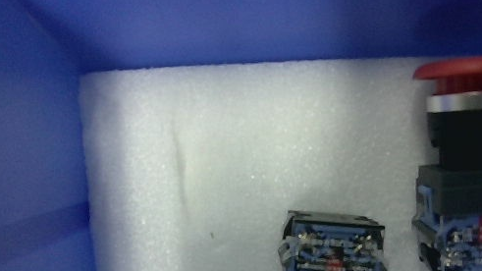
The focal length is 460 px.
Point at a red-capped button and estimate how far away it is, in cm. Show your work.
Pixel: (469, 74)
Edges: (470, 57), (472, 90)
Size in pixels = √((472 − 470)² + (90 − 57)²) = 33 px
Actual size ≈ 1.2 cm
Distance from the camera = focal length × actual size / size in pixels = 460 × 1.2 / 33 = 16.7 cm
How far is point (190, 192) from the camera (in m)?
0.182
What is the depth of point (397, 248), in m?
0.186
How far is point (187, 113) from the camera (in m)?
0.184
